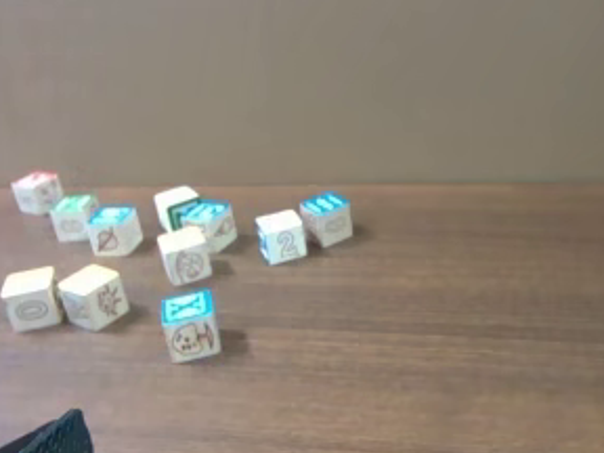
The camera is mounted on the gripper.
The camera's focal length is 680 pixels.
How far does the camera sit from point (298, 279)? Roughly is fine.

Approximately 0.51 m

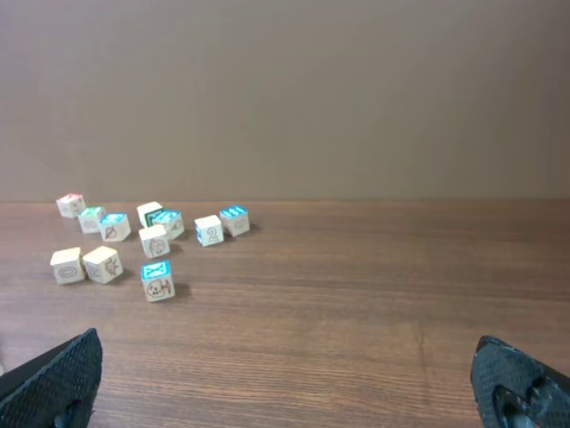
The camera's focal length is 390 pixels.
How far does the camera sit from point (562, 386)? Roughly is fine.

Approximately 0.07 m

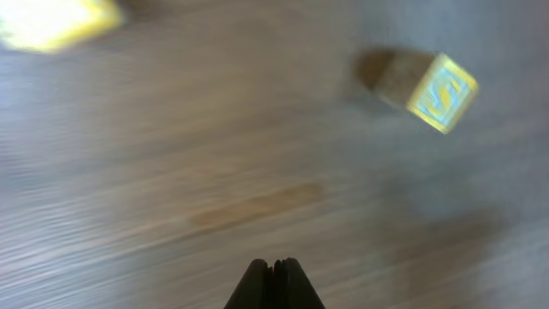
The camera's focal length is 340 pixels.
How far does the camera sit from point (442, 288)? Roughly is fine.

Approximately 0.28 m

